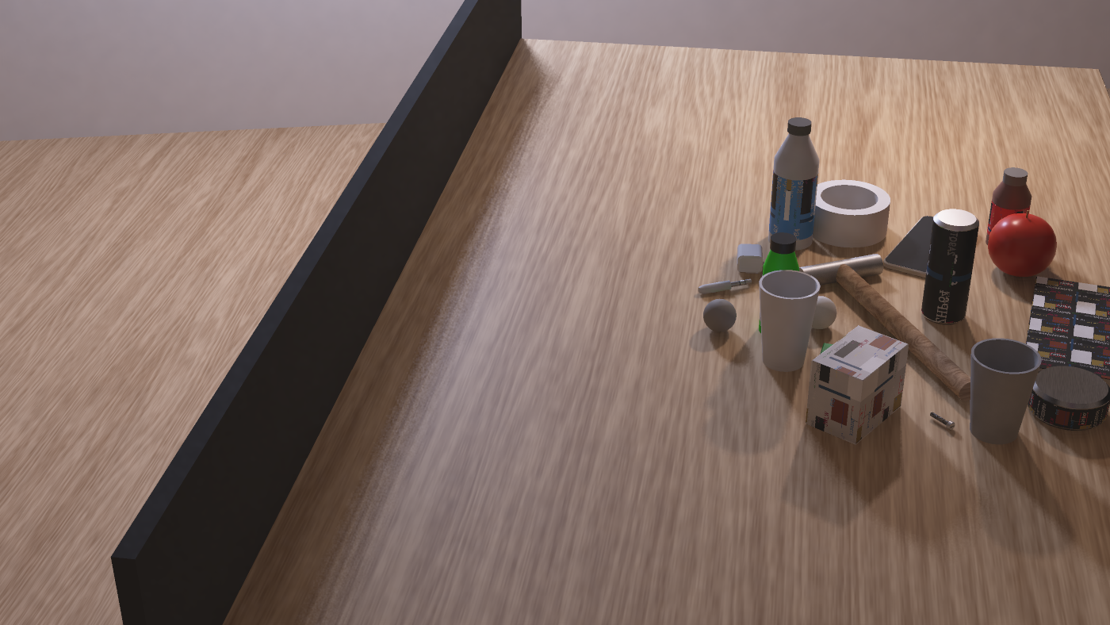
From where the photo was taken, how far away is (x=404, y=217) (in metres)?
2.010

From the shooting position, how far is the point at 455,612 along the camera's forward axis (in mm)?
1445

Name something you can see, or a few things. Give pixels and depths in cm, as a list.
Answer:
- ball [824,313]: 186.3 cm
- hammer [890,316]: 186.8 cm

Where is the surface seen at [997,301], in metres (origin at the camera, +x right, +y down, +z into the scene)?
(0.549, -0.013, 1.945)

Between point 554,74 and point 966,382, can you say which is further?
point 554,74

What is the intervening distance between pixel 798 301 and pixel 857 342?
0.085m

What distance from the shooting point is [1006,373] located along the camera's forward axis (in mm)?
1621

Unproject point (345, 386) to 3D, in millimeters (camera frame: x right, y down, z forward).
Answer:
(-239, 84, 1780)

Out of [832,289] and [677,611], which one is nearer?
[677,611]

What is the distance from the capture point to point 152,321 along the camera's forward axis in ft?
12.269

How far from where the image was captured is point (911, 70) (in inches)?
103.36

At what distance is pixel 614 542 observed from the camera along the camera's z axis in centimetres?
153.5

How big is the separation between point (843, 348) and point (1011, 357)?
179 mm

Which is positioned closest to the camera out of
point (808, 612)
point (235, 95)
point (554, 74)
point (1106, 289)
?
point (808, 612)

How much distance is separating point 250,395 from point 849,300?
817mm

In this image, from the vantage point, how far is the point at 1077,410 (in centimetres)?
168.2

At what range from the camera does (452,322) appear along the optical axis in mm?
1905

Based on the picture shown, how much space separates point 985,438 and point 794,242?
316 millimetres
